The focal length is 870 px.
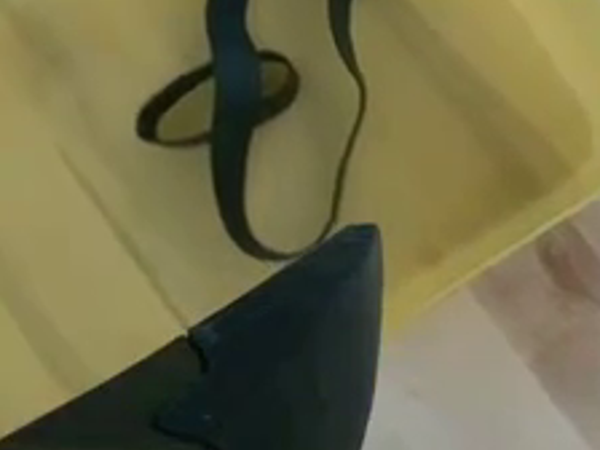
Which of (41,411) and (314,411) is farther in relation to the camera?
(41,411)

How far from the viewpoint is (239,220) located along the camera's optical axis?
0.309 metres

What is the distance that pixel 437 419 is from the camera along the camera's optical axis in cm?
30.8

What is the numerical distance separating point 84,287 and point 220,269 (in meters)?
0.046

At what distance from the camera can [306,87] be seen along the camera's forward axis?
1.038 feet

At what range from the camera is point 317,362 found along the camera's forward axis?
0.078 metres

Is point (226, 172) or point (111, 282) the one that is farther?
point (111, 282)

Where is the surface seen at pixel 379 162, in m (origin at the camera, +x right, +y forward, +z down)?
(0.028, 0.313, -0.022)

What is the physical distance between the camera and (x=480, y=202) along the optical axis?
0.307m

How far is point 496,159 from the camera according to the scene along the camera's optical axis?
30.6 cm

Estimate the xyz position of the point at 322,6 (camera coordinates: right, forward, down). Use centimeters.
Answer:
(0.8, 31.6, -7.9)

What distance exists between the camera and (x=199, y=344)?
78 mm

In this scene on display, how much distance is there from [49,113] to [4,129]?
0.053 ft

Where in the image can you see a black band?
(279, 46)

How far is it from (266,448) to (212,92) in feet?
0.850

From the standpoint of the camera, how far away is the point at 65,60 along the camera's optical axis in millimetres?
332

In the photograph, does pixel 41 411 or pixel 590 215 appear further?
pixel 41 411

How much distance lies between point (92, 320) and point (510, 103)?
0.533 feet
